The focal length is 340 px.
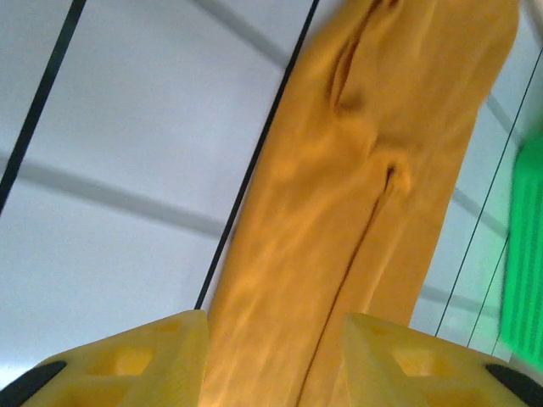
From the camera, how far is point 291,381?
238 mm

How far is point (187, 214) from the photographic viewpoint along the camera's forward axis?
0.558 ft

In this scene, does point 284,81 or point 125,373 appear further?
point 284,81

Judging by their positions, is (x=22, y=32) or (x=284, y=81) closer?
(x=22, y=32)

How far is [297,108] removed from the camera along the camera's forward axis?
19.1 centimetres

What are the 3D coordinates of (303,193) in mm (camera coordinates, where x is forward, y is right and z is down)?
(208, 21, -7)

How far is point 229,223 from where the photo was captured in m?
0.19

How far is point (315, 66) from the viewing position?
190 millimetres

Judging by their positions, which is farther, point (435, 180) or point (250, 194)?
point (435, 180)

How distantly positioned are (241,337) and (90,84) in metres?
0.15

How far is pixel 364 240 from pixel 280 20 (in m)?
0.16

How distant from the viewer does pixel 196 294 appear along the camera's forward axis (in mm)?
183

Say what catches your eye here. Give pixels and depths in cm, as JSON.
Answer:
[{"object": "t-shirt", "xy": [339, 212], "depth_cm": 23.1}]

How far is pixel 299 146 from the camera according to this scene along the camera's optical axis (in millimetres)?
200

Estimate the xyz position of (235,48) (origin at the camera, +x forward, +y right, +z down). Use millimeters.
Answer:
(167, -17, -78)

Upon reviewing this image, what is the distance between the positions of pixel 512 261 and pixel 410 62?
1.099ft

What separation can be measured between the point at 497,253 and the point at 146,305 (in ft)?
1.41

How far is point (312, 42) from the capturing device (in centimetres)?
19.2
